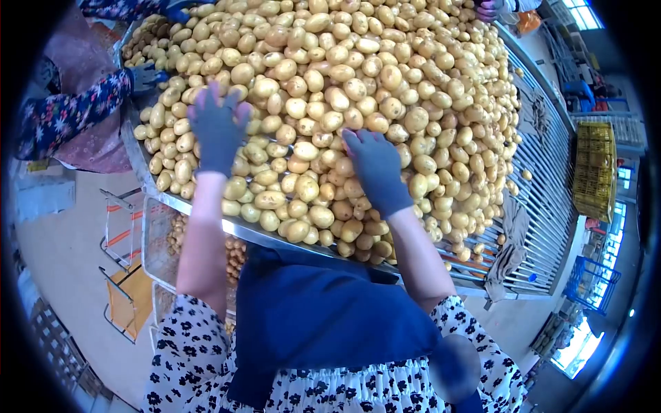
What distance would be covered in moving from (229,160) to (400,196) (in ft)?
0.879

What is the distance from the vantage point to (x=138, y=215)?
559mm

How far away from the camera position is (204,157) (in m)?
0.275

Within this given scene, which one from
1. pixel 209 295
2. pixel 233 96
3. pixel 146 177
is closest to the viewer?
pixel 209 295

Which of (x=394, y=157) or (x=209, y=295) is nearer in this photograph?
(x=209, y=295)

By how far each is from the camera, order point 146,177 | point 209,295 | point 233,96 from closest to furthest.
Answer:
point 209,295, point 233,96, point 146,177

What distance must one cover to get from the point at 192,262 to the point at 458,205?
0.581 metres

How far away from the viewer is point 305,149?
1.235 ft

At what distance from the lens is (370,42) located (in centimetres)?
32.5

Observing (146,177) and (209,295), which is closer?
(209,295)

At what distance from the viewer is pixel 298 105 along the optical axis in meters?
0.362

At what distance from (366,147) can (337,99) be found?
10.1cm

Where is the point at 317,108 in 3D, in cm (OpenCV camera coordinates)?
(-2.4, -16.8, 36.1)

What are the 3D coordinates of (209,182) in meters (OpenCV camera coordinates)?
(-0.169, -0.025, 0.262)

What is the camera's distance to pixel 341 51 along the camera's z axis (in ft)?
0.990

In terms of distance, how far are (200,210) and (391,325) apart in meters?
0.279

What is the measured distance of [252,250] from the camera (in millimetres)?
409

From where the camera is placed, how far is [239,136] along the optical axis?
307mm

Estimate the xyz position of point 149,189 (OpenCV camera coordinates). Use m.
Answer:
(-0.414, -0.025, 0.354)

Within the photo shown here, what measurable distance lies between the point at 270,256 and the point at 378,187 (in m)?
0.234

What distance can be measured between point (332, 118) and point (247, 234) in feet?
0.910

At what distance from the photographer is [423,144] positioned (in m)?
0.352
